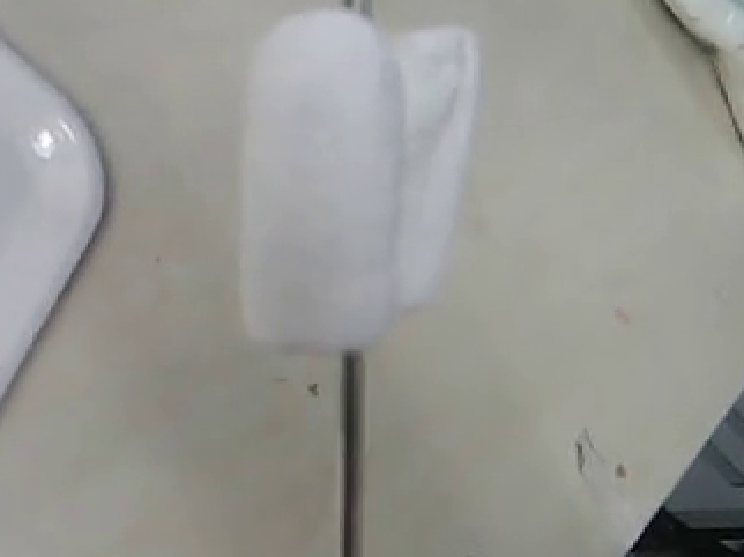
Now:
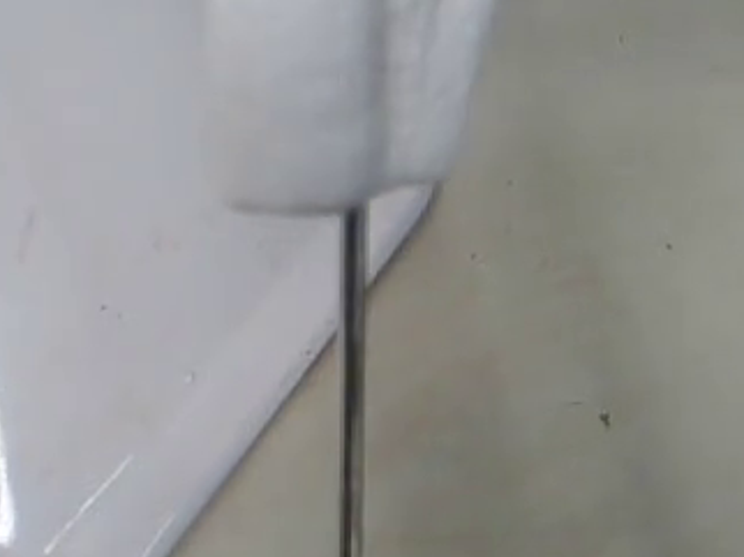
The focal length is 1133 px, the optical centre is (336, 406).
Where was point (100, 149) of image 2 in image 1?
out of view
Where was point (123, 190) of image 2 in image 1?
out of view
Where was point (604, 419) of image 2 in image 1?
[312, 390]
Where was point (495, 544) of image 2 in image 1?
[224, 524]
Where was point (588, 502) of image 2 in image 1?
[308, 468]
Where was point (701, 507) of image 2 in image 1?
[416, 452]
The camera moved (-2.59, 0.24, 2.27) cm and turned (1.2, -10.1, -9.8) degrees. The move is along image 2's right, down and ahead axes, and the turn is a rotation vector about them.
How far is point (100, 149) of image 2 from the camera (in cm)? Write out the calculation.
Match in image 1: out of view, so can't triangulate
Estimated depth: about 27.7 cm
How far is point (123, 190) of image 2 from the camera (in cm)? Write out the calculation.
Match in image 1: out of view, so can't triangulate
Estimated depth: about 27.9 cm
